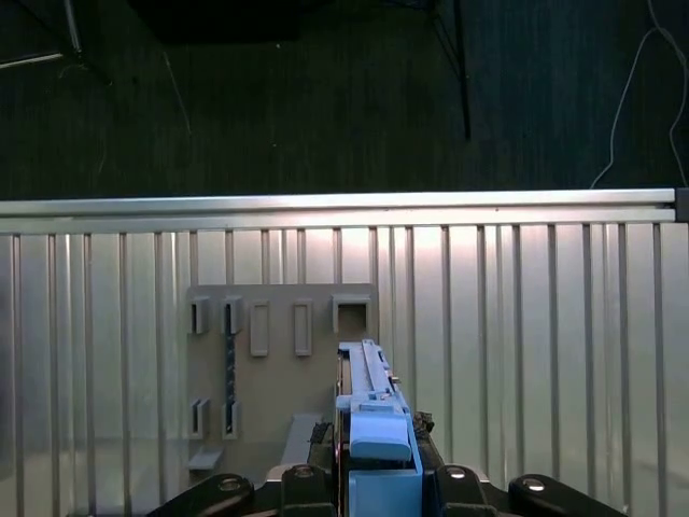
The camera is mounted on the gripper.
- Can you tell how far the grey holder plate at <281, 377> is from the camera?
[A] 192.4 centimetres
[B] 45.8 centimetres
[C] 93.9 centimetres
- [B] 45.8 centimetres
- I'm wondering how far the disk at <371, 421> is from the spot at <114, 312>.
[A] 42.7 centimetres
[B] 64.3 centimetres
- [A] 42.7 centimetres
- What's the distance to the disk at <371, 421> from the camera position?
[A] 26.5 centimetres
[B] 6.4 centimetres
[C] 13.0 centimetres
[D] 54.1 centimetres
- [C] 13.0 centimetres
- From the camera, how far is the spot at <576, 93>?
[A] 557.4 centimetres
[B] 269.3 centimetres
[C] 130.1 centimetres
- [C] 130.1 centimetres
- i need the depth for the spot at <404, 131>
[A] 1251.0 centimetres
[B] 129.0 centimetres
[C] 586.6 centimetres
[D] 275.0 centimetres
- [B] 129.0 centimetres
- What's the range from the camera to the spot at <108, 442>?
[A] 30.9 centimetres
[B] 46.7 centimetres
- [B] 46.7 centimetres
